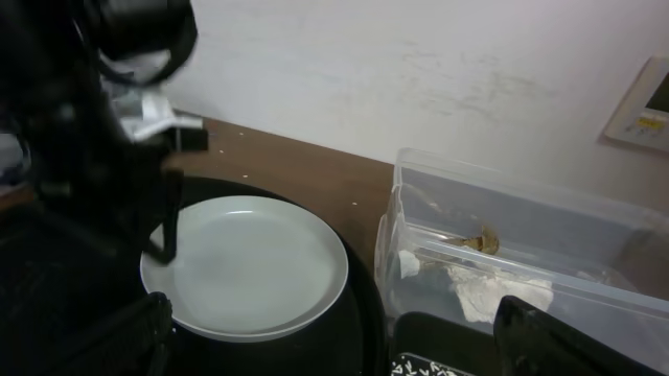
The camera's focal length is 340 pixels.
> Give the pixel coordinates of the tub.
column 544, row 226
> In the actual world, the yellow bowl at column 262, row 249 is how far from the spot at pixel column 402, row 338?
I can't tell, because I don't see any yellow bowl.
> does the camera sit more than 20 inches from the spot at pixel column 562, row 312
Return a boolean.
False
